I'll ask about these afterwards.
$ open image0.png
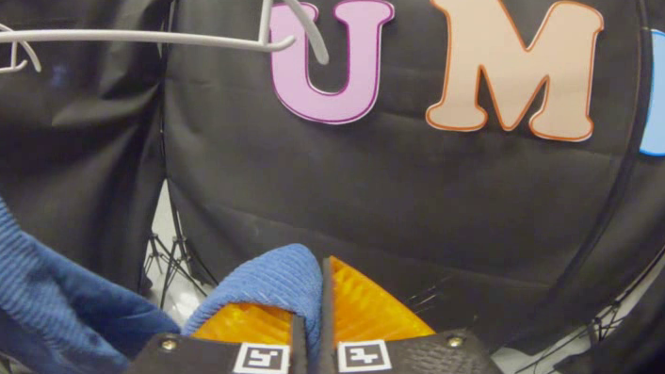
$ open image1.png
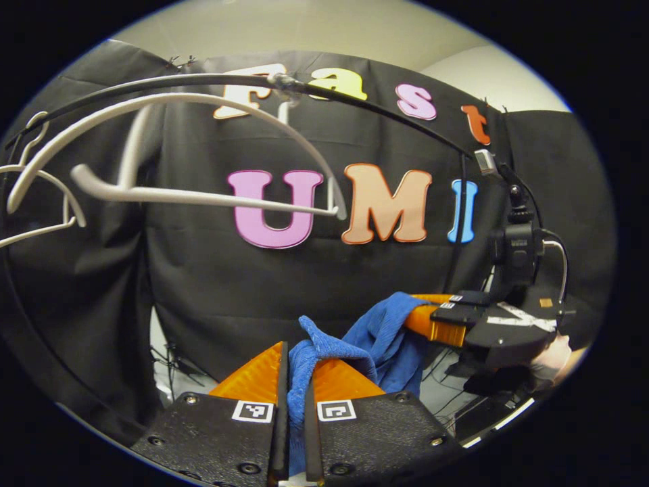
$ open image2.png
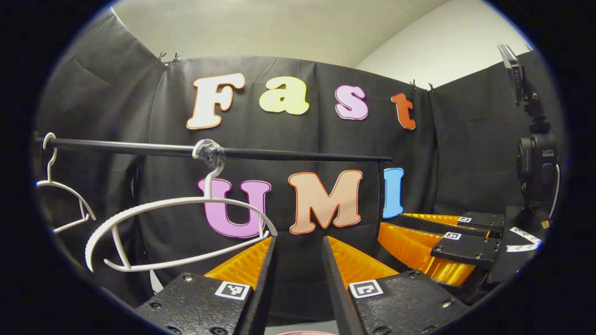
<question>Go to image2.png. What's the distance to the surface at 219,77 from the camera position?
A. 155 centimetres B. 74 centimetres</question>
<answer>B</answer>
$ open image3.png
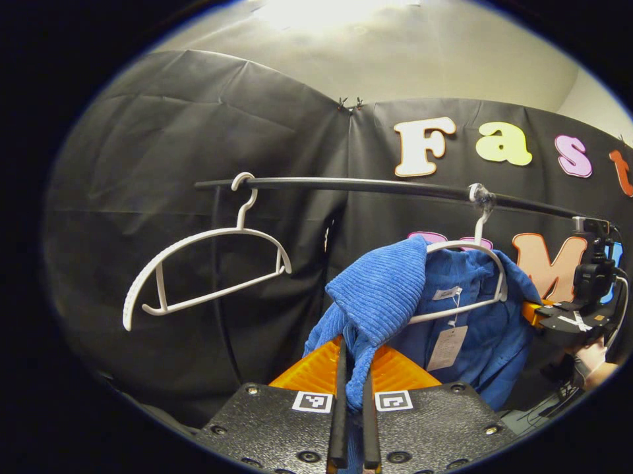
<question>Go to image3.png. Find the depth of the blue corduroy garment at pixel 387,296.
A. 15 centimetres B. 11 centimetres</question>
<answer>B</answer>
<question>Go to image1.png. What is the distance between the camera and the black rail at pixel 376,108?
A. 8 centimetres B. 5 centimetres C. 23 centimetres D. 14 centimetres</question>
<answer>C</answer>
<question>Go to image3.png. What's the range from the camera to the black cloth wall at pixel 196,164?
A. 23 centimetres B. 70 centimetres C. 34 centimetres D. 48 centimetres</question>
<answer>D</answer>
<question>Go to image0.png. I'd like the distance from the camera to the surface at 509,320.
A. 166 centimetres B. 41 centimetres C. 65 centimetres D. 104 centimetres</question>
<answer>C</answer>
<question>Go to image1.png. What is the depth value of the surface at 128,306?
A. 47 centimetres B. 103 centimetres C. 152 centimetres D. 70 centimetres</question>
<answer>A</answer>
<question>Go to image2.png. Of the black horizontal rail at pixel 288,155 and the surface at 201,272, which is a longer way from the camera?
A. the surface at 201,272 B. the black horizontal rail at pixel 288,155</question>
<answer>A</answer>
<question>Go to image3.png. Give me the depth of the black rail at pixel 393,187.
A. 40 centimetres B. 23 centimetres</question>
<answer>B</answer>
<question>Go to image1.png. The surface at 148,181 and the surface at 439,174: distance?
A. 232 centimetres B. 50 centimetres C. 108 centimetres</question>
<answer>C</answer>
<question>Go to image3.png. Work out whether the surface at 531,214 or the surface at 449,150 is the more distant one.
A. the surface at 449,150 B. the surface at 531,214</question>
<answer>A</answer>
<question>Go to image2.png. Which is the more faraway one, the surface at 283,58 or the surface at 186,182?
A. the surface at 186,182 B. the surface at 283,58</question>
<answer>B</answer>
